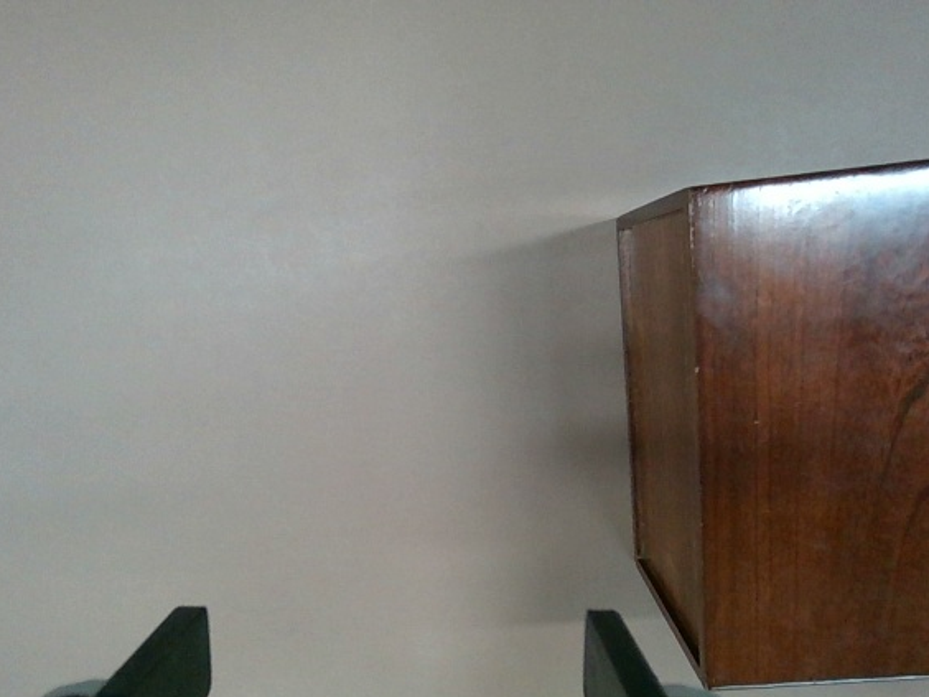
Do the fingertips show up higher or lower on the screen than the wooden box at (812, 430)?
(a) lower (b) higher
a
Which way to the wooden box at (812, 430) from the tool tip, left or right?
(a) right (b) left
a
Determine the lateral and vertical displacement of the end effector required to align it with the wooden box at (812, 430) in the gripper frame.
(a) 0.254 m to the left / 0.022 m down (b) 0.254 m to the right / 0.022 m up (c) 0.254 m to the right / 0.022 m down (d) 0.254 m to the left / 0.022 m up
b
